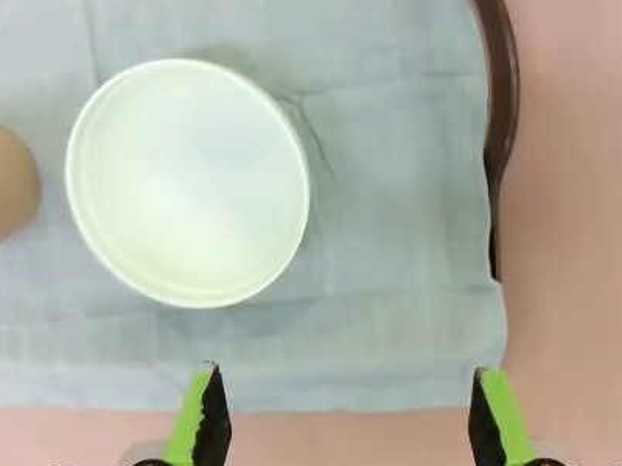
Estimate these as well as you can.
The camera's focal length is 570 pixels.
The distance from the mint bowl at column 185, row 182 to the spot at pixel column 524, row 106 is 17 cm.
In the depth comparison of the mint bowl at column 185, row 182 and the spot at pixel column 24, row 404, the closer one is the mint bowl at column 185, row 182.
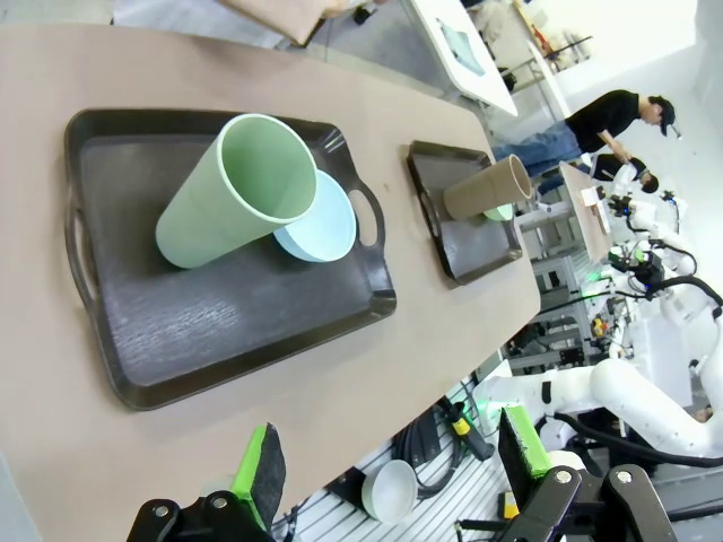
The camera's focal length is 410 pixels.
The distance from the spot at pixel column 99, row 127 to the light blue bowl at column 324, row 224 is 27 cm.
In the depth comparison of the light blue bowl at column 324, row 224 and the spot at pixel column 147, row 175, the closer one is the spot at pixel column 147, row 175.
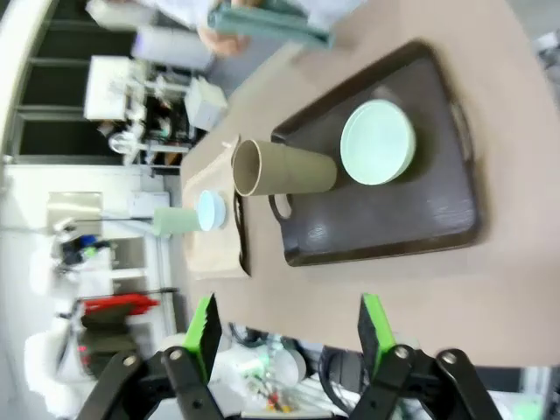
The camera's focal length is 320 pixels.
The distance from the brown cup at column 284, row 169 to the spot at pixel column 544, row 274 is 38 cm.
In the depth comparison of the brown cup at column 284, row 169 and the spot at pixel column 122, row 224, the closer one is the brown cup at column 284, row 169.
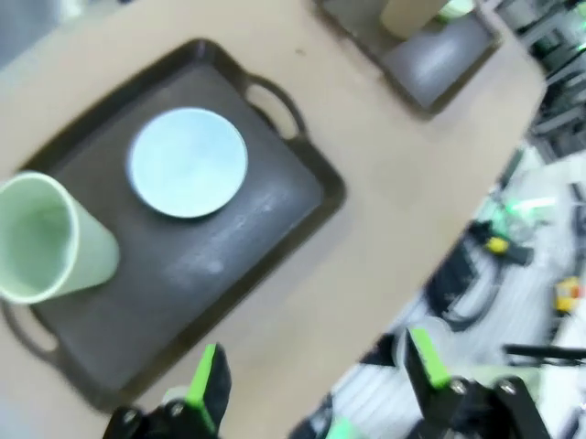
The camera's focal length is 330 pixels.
The distance from the light blue bowl at column 188, row 163 to the spot at pixel column 218, row 272 is 12 cm.
In the depth comparison of the spot at pixel column 146, row 373 and the spot at pixel column 360, row 16, the closer one is the spot at pixel column 146, row 373.
